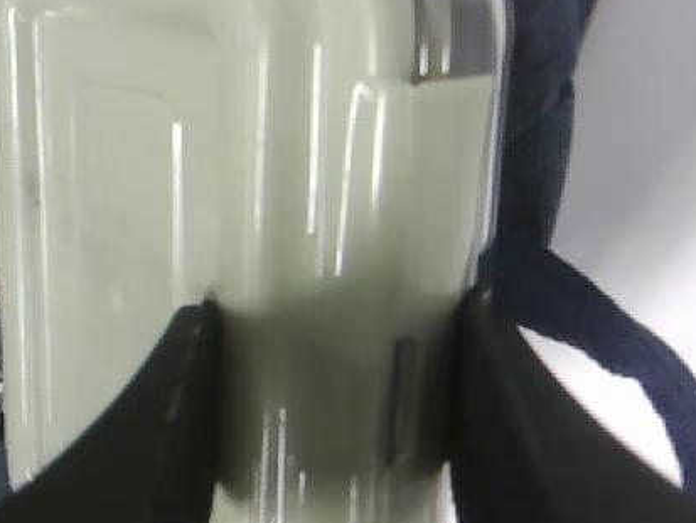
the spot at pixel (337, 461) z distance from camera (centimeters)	11.2
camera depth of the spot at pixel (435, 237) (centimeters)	10.4
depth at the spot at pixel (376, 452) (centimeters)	11.0
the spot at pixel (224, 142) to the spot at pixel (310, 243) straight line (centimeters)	1.9
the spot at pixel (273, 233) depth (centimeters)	10.6
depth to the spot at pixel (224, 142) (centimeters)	10.9
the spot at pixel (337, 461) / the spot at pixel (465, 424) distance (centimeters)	2.5
